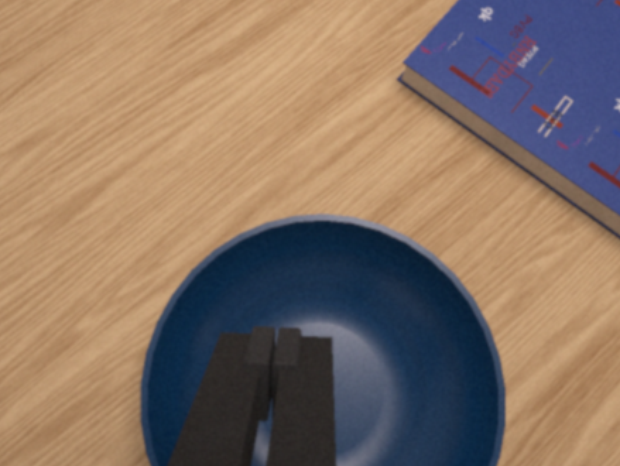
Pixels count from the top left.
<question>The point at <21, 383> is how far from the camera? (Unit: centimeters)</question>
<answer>Roughly 25.6 cm.</answer>
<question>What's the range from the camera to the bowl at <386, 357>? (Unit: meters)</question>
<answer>That's 0.263 m.</answer>
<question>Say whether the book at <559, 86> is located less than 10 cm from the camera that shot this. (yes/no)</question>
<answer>no</answer>
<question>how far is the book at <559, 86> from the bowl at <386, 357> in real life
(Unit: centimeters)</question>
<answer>Estimated: 17.5 cm.</answer>
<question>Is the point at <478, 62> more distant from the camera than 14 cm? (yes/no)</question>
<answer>yes</answer>
